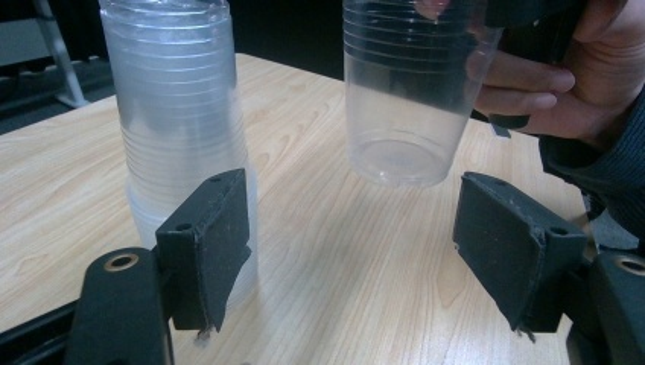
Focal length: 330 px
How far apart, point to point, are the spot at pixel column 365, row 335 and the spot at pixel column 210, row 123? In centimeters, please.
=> About 16.9 centimetres.
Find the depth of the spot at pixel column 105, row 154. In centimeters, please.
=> About 34.8 centimetres.
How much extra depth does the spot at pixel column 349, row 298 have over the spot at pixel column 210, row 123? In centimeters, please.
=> About 9.3 centimetres.
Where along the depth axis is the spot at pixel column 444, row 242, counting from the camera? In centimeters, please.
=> About 30.1 centimetres.
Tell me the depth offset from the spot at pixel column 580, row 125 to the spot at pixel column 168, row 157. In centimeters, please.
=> About -6.5 centimetres.
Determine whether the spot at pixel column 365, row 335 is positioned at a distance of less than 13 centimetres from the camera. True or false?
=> False.
